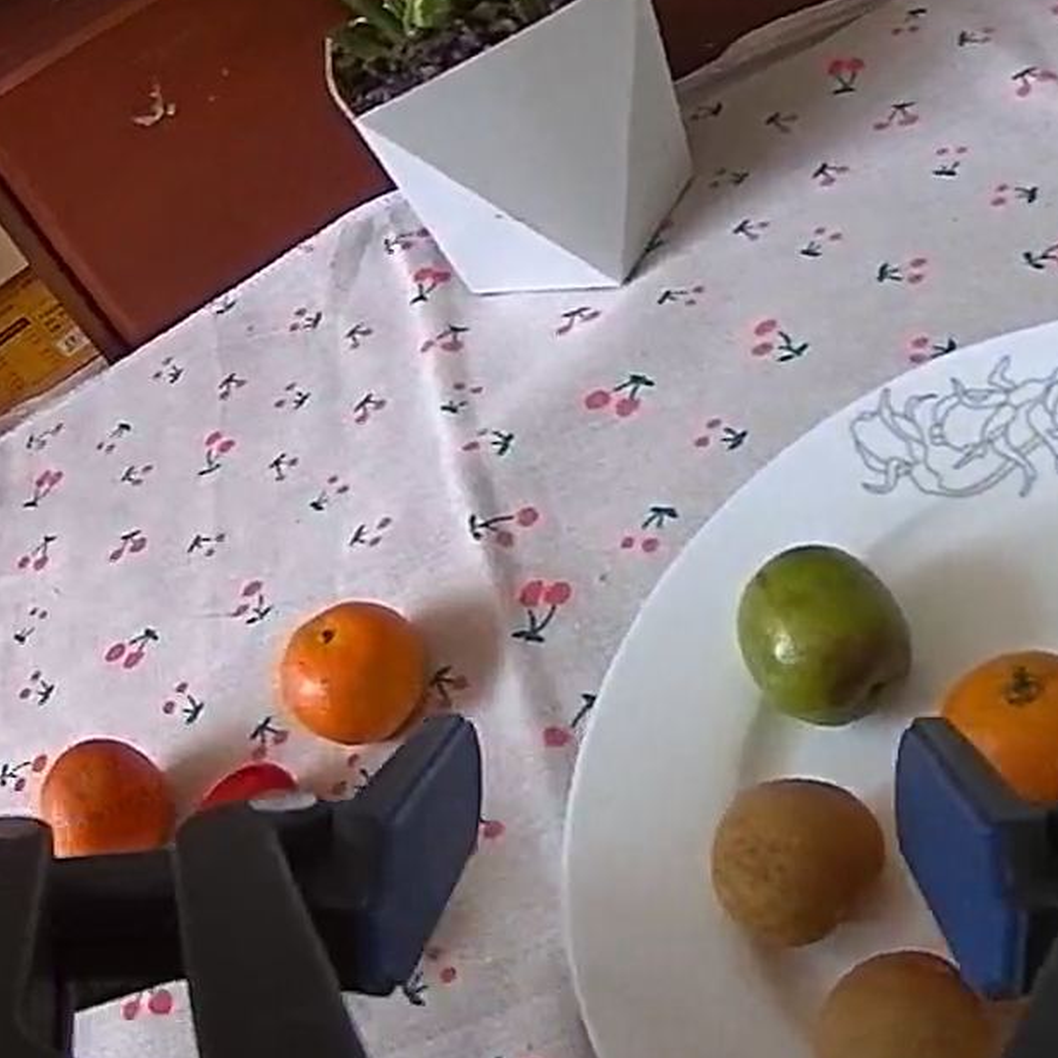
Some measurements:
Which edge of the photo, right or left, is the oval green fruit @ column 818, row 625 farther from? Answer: left
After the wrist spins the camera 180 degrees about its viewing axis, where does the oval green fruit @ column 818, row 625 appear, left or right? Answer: left
